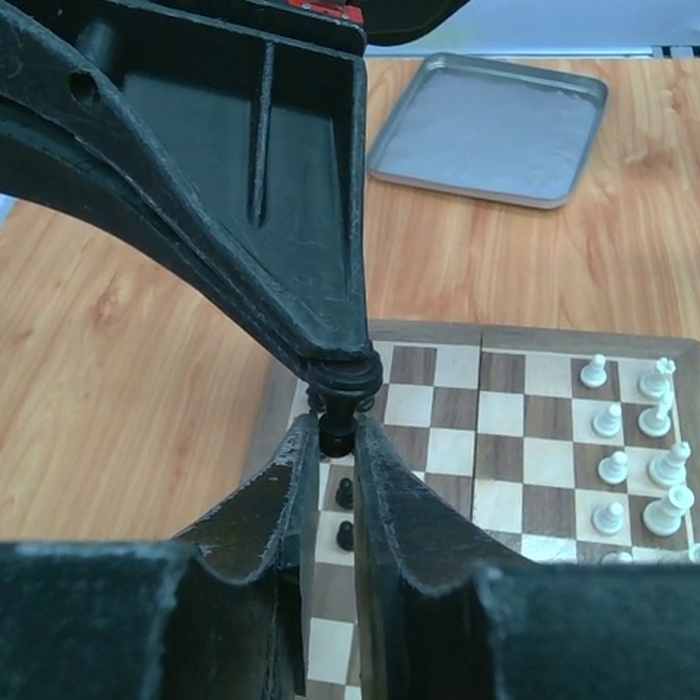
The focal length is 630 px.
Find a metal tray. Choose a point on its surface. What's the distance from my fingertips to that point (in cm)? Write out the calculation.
Where the fingertips would meet: at (337, 430), depth ≈ 14.9 cm
Metal tray: at (489, 130), depth ≈ 58.7 cm
Ahead = object depth - fingertip depth = 58.7 - 14.9 = 43.8 cm
Right of the fingertips ≈ 13.7 cm
Down from the fingertips ≈ -22.8 cm
Distance = sqrt(ahead^2 + right^2 + down^2) = sqrt(43.8^2 + 13.7^2 + (-22.8)^2) = 51.2 cm
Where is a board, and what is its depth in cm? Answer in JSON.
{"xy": [484, 409], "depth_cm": 40.4}
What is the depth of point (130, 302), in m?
0.526
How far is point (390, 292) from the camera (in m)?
0.500
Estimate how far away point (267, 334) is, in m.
0.136
